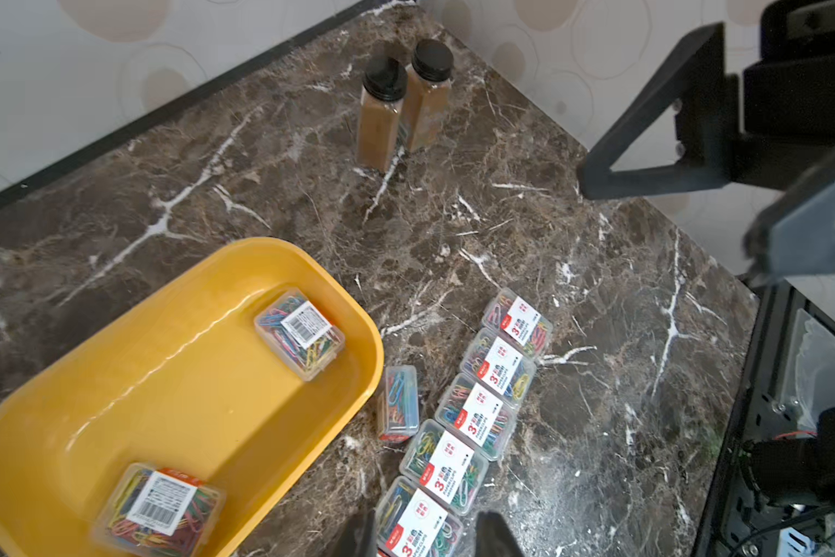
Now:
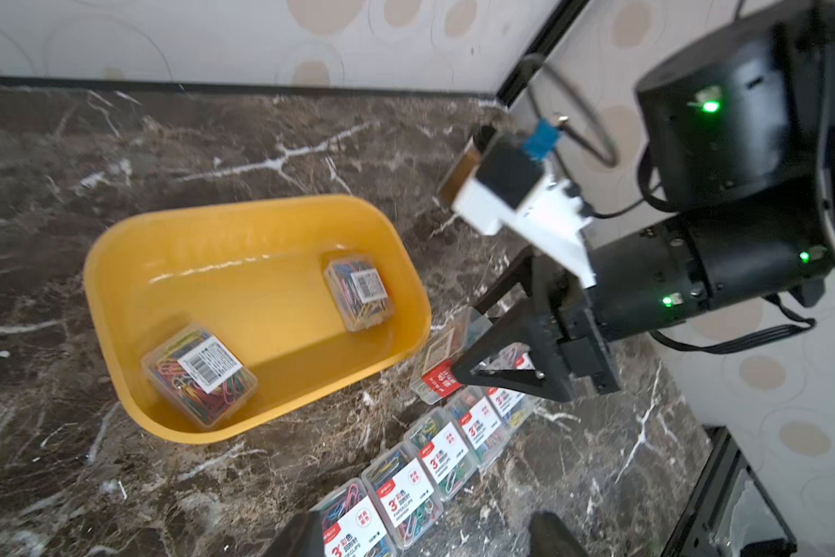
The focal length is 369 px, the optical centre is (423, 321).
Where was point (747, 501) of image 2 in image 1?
[812, 343]
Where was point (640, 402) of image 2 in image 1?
[662, 290]
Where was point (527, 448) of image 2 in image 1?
[543, 408]
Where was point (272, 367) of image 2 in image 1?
[236, 461]
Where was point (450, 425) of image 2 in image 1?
[446, 434]
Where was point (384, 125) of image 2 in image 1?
[269, 106]
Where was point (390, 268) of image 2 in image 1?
[322, 295]
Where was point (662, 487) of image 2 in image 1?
[708, 374]
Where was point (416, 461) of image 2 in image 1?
[419, 492]
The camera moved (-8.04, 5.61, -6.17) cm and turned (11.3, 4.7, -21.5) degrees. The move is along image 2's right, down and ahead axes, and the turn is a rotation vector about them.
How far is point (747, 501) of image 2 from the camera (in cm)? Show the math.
In image 1: (812, 343)
Lens distortion: small, but non-square pixels can throw off triangulation
Estimated depth ~ 60.8 cm
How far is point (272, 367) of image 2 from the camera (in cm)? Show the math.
In image 1: (236, 461)
Lens distortion: small, but non-square pixels can throw off triangulation
Estimated depth ~ 32.7 cm
